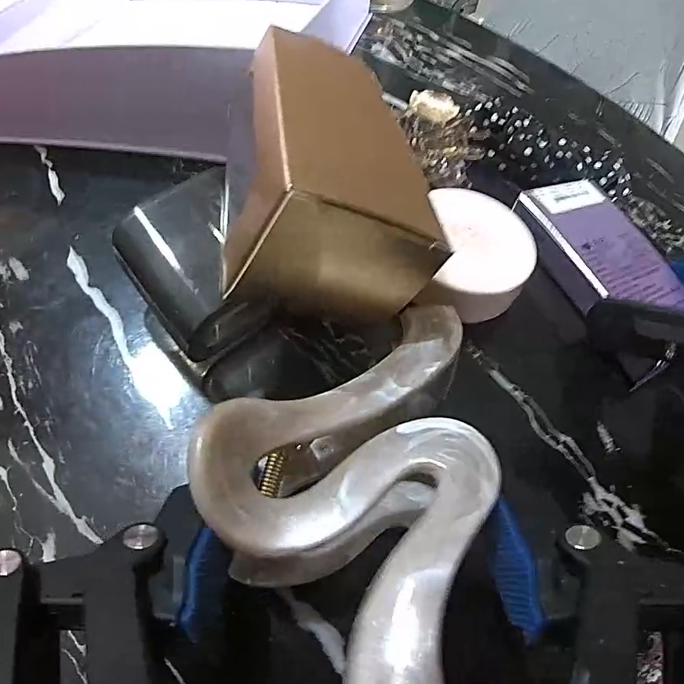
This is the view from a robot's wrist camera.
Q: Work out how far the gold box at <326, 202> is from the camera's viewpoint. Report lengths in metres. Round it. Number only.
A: 0.09
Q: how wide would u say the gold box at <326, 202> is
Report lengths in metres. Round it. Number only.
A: 0.04
